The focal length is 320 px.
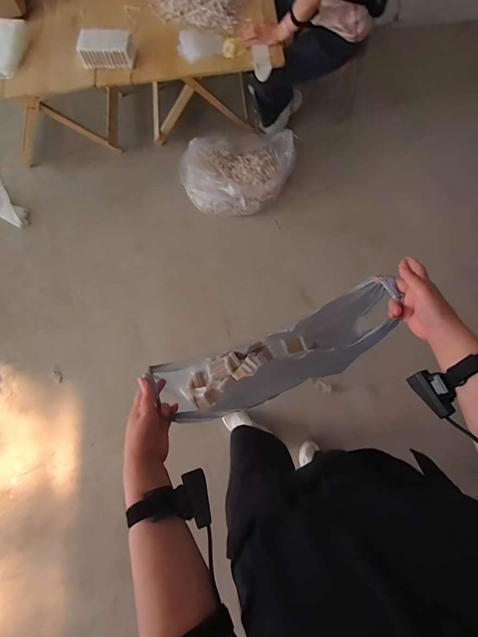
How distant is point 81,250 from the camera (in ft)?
5.481

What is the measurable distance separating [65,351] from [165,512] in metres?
1.299

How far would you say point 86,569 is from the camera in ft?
4.260

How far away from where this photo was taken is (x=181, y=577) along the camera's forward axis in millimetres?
375

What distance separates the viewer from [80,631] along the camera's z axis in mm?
1237

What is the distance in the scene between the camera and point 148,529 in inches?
15.51

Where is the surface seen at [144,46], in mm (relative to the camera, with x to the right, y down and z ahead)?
(-393, -1135, 1347)

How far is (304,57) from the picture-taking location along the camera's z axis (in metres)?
1.565

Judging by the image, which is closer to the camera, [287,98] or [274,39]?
[274,39]

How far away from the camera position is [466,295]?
1867 mm

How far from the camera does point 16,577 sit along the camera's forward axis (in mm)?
1238

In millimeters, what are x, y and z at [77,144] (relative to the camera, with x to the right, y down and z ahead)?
(-881, -950, 1760)

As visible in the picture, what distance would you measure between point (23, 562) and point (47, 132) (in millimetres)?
2059

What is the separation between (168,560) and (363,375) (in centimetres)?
125.9

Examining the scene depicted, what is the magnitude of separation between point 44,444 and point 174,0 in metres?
1.995

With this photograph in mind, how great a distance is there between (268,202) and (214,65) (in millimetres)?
599

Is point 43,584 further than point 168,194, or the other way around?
point 168,194

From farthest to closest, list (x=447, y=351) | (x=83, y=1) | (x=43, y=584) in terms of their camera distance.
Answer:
(x=83, y=1) → (x=43, y=584) → (x=447, y=351)

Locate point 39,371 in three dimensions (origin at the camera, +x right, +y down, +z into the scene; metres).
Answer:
(-0.906, 0.241, 1.468)

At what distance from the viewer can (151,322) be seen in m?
1.614

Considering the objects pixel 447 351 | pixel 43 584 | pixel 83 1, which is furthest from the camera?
pixel 83 1

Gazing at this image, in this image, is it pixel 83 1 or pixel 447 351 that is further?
pixel 83 1

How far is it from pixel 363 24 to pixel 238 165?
28.20 inches
